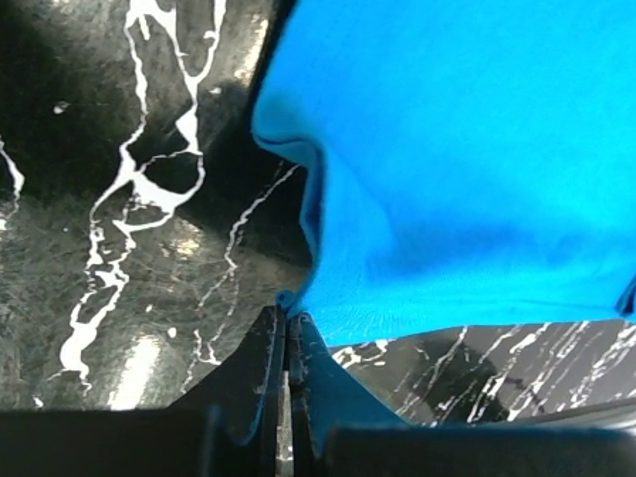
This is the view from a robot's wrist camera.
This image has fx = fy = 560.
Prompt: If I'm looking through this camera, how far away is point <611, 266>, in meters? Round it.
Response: 0.36 m

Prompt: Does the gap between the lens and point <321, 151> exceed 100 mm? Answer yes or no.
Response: Yes

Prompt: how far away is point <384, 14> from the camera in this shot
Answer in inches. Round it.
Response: 6 in

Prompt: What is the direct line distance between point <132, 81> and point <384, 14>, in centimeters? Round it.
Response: 7 cm

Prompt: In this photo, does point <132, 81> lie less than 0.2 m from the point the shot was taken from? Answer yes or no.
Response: Yes

